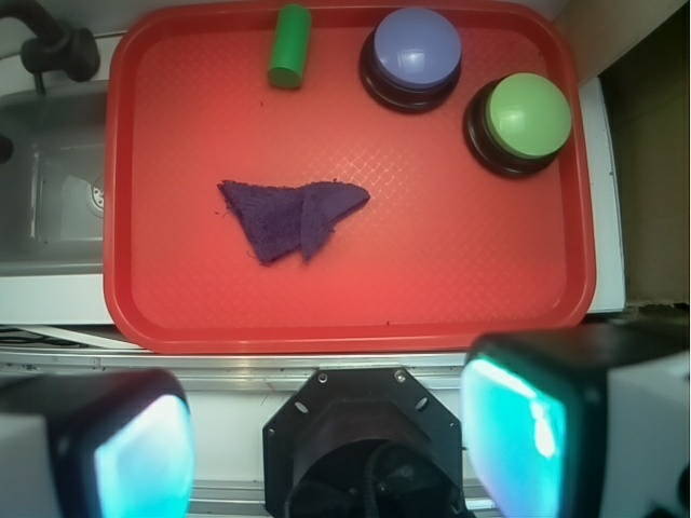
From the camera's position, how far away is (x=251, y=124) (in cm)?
30.6

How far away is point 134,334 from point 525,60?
424 mm

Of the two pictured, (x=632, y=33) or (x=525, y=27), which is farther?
(x=525, y=27)

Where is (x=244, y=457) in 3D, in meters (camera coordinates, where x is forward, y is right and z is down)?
(0.293, -0.070, 0.162)

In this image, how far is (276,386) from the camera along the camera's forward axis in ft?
0.963

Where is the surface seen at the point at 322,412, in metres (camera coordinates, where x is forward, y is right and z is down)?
(0.266, -0.004, 0.112)

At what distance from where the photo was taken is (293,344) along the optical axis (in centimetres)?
29.0

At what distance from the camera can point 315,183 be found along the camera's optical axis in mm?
296

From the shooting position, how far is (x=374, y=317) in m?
0.297

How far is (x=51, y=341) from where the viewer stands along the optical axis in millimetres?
305

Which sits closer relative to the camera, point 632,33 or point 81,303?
point 632,33

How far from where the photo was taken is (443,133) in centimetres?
30.9

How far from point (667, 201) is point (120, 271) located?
46.3 cm

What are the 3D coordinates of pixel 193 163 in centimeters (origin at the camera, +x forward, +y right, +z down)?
(30.3, -11.6, -8.7)

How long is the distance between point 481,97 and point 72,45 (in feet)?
1.187

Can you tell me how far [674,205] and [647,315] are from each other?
0.101 metres

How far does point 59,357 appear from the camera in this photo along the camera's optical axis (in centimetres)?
29.9

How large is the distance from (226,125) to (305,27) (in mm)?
107

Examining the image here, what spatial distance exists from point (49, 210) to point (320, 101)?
272 millimetres

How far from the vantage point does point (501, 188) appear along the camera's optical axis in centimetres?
30.7

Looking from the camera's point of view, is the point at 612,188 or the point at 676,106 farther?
the point at 612,188
